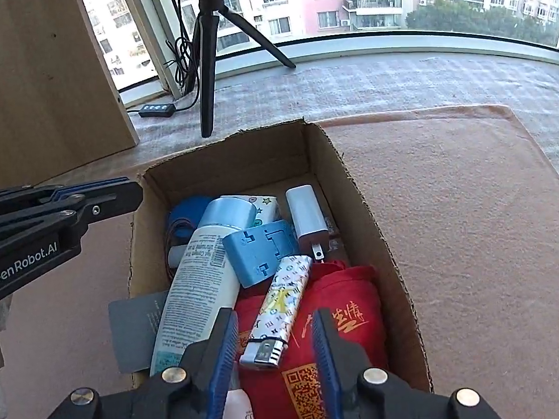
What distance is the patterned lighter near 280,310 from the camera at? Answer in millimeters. That's 168 millimeters.
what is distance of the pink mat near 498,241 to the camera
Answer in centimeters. Roughly 23.0 centimeters.
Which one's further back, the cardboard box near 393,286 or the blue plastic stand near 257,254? the blue plastic stand
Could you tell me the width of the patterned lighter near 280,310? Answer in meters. About 0.020 meters.
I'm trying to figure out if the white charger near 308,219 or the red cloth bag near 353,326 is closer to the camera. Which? The red cloth bag, I think.
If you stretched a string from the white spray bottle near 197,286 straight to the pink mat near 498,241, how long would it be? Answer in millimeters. ~258 millimeters
